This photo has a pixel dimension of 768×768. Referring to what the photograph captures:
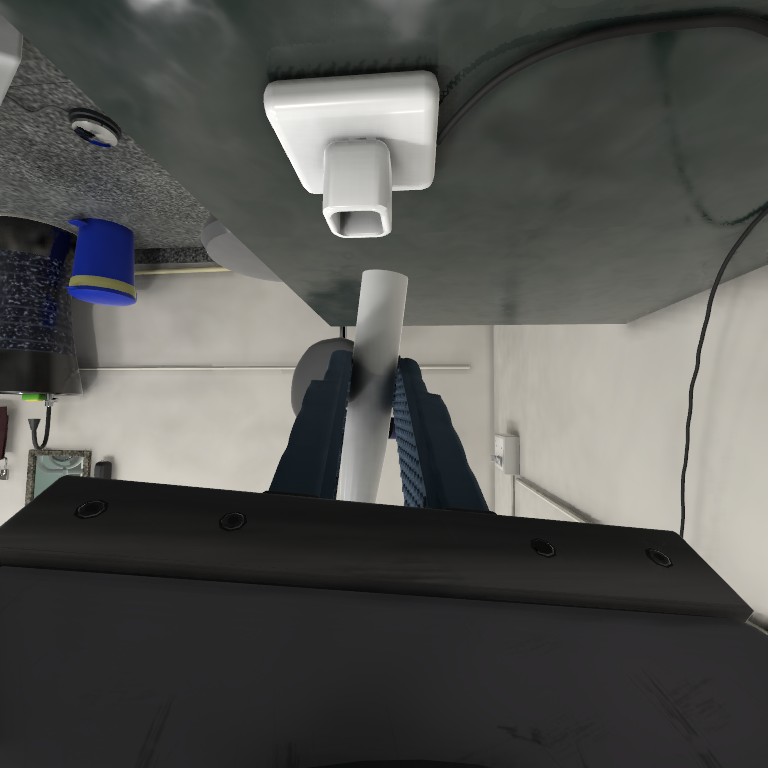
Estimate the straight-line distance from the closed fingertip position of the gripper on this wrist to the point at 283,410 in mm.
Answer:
1972

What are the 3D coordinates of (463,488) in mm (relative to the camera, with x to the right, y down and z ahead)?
(22, 29, 105)

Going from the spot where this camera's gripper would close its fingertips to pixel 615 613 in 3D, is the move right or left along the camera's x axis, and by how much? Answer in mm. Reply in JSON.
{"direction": "right", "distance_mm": 44}

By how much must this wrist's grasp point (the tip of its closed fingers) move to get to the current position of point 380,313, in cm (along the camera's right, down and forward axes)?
(0.4, -3.0, -2.0)

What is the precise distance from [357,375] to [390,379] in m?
0.017

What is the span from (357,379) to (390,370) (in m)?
0.017

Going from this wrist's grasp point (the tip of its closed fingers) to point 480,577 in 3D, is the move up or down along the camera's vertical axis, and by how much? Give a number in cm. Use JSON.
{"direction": "down", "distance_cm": 3.8}

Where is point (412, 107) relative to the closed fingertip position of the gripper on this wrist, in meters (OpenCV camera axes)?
(0.020, -0.131, -0.021)

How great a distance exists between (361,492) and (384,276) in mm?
109

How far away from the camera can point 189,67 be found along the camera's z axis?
0.188 metres

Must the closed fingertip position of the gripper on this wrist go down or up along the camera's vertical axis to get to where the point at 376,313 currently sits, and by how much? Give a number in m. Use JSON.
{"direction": "up", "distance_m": 0.030}

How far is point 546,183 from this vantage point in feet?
0.921

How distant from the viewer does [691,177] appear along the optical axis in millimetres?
272

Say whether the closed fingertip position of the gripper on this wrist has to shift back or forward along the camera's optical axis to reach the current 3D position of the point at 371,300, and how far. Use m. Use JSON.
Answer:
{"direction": "back", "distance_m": 0.019}

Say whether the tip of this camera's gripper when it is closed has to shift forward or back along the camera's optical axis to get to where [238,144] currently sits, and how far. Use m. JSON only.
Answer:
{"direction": "forward", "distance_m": 0.035}

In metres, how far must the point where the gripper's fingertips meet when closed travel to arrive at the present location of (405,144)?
0.130

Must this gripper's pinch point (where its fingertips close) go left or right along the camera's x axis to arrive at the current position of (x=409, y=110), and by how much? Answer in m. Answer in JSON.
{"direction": "right", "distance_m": 0.019}

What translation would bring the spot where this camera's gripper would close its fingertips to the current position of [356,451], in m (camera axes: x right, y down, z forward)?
(-0.008, 0.039, -0.017)

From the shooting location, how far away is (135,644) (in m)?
0.047

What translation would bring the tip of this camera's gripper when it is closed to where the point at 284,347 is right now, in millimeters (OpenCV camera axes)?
(-548, -198, 1913)
